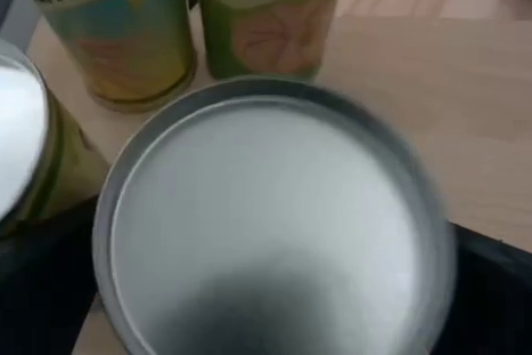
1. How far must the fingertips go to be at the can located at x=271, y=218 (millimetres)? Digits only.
31
